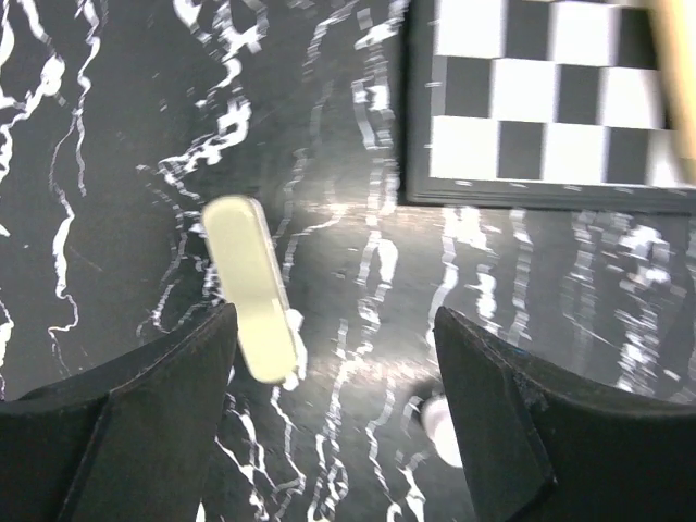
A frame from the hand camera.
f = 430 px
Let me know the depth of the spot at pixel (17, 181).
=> 25 cm.
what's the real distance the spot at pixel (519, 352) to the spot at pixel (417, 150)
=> 17 cm.
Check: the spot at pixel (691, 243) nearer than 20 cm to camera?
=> No.
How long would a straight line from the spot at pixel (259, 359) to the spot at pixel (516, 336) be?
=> 17 cm.
